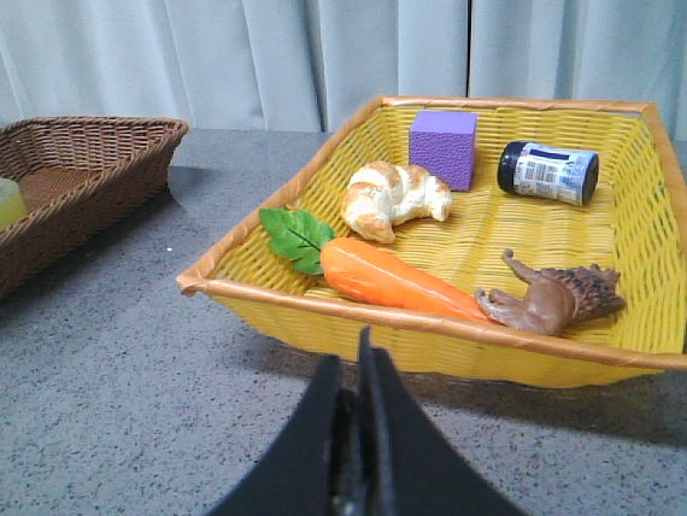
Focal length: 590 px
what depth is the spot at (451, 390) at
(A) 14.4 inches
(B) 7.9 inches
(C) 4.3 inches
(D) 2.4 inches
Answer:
(A) 14.4 inches
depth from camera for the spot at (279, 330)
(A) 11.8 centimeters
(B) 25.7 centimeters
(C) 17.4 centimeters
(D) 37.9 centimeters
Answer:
(D) 37.9 centimeters
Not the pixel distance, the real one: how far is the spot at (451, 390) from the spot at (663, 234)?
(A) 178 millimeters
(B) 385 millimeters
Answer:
(A) 178 millimeters
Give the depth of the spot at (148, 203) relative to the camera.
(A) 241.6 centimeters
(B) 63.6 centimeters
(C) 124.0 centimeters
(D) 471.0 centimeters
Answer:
(B) 63.6 centimeters
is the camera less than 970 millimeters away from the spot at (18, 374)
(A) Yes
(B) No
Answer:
(A) Yes
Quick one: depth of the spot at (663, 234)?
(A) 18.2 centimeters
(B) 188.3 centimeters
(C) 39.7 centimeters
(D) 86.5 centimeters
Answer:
(C) 39.7 centimeters
